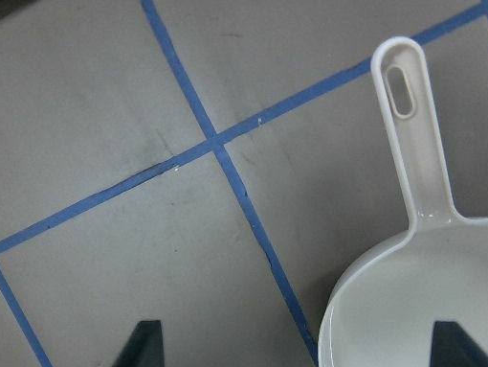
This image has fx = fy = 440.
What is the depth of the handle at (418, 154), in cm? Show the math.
Actual span ≈ 15.2 cm
Opposite edges: (392, 39), (435, 225)
Apparent span = √((435 − 392)² + (225 − 39)²) = 191 px
Depth = focal length × actual span / apparent span = 440 × 15.2 / 191 = 35.0 cm
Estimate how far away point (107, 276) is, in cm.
39.0
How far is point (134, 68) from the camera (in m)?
0.369
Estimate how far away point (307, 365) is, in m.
0.389
